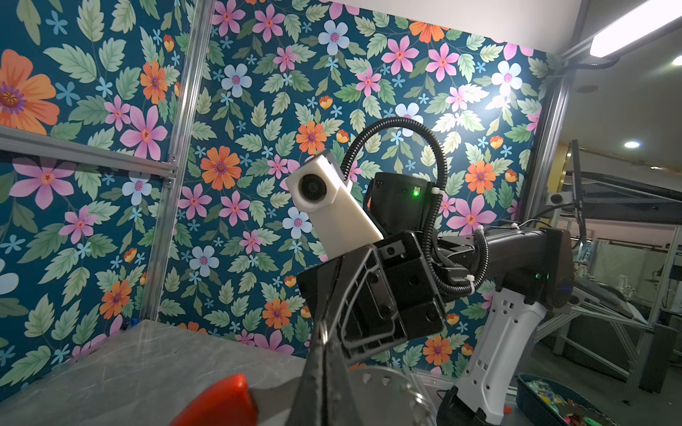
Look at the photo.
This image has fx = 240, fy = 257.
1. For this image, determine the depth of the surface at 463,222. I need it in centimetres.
70.4 cm
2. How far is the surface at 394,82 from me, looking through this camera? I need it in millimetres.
687 mm
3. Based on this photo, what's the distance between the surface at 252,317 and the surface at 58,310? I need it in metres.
0.411 m
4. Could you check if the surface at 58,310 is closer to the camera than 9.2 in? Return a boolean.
False
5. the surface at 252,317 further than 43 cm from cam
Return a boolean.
True
